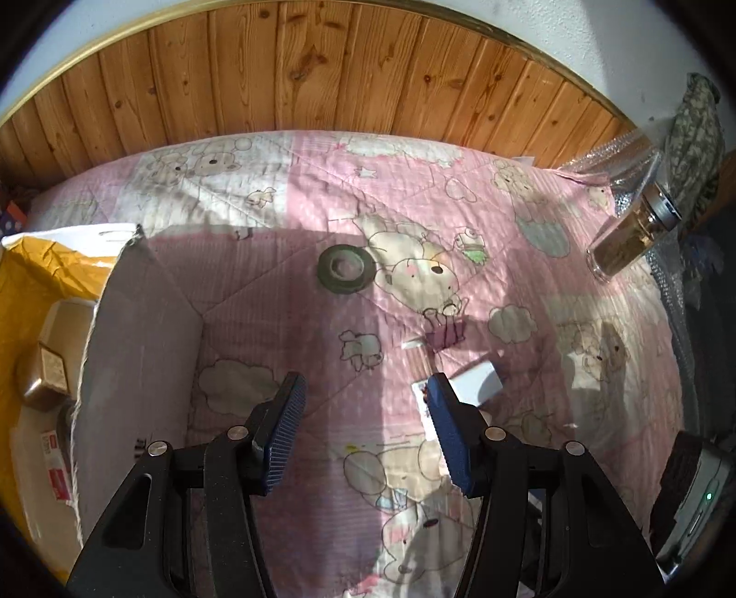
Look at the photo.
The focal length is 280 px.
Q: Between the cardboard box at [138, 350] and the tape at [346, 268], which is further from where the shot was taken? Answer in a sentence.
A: That would be the tape.
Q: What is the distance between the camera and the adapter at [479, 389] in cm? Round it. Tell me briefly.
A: Around 21 centimeters.
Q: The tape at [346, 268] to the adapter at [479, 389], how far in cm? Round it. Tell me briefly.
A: Approximately 16 centimeters.
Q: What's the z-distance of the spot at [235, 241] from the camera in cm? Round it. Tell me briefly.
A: 25 centimeters.
